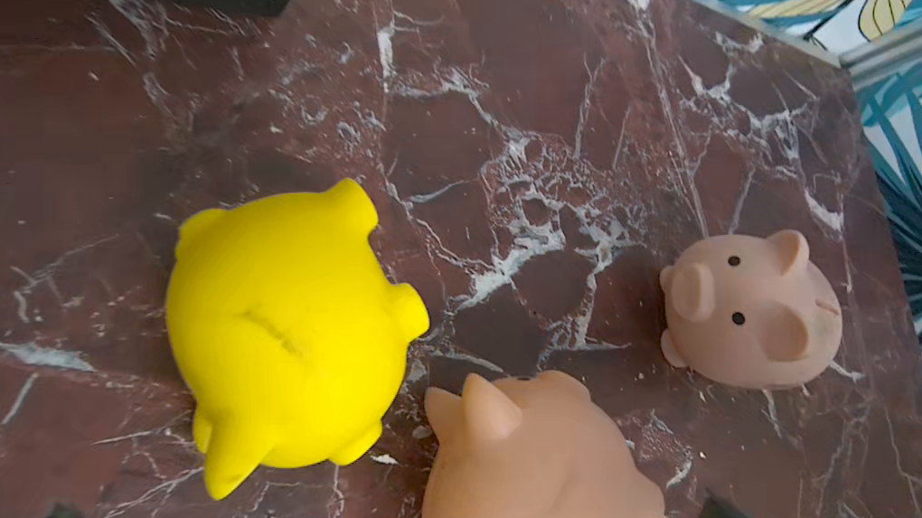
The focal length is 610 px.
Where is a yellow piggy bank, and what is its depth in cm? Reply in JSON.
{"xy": [292, 325], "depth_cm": 23.9}
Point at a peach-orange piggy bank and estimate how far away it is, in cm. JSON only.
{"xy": [539, 506], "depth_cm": 27.0}
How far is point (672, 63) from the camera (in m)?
0.58
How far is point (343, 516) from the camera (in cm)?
32.2
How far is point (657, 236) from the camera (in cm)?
50.1
